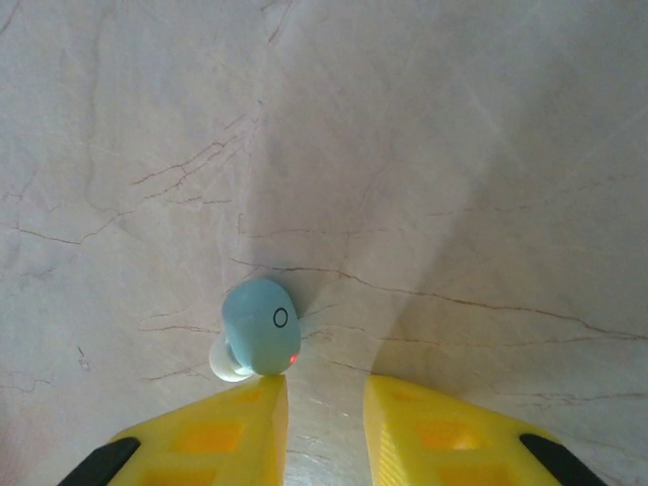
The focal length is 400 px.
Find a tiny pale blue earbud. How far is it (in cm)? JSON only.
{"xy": [259, 314], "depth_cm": 8.3}
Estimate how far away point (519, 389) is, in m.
0.075
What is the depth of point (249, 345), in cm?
8.3
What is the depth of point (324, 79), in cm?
6.8
